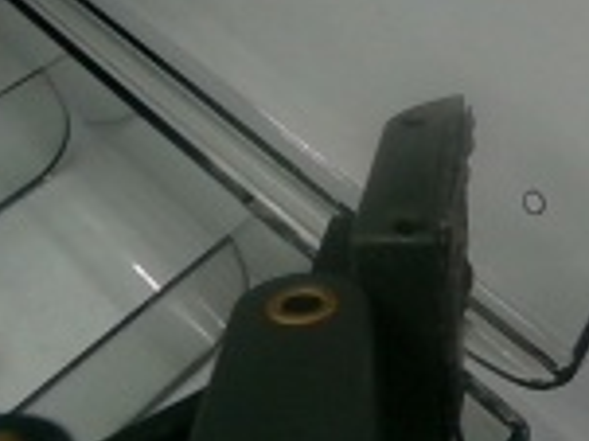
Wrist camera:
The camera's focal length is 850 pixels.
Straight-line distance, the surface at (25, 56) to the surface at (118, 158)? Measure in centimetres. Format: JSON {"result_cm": 4.5}
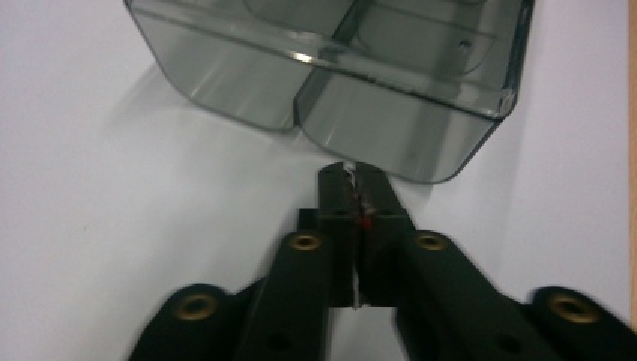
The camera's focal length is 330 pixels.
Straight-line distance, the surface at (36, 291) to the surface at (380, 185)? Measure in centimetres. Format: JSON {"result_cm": 11.5}
